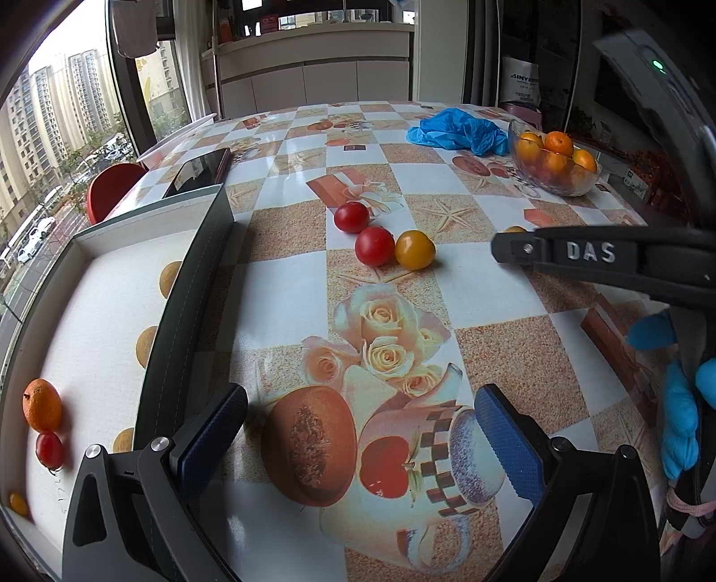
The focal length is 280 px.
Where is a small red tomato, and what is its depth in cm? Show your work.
Location: (374, 243)
Edge pixels: (374, 226), (374, 266)
Size in the image = 266 - 226 = 40 px
Physical size: about 2.3 cm
Depth = focal length * physical size / size in the image = 280 * 2.3 / 40 = 16.1 cm
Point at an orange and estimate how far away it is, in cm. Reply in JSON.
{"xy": [558, 142], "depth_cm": 22.1}
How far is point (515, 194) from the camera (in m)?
0.225
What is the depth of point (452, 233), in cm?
18.5
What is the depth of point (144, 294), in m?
0.153
